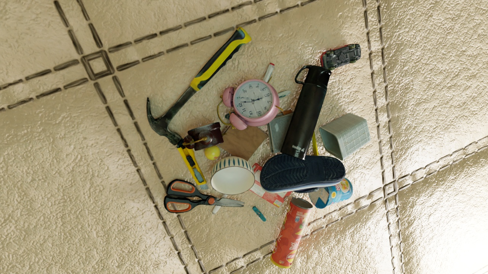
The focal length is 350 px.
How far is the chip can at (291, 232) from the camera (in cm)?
108.3
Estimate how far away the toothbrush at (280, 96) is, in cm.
91.9
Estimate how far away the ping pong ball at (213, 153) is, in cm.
91.1
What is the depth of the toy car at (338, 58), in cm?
93.3
